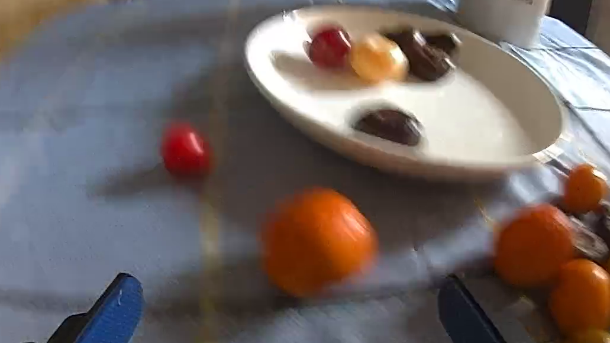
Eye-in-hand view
To reach the white plate at (489,119), does the red fruit at (187,154) need to go left or right, judging by the image? Answer: Right.
The red fruit at (187,154) narrower than 6 cm? Yes or no? Answer: Yes.
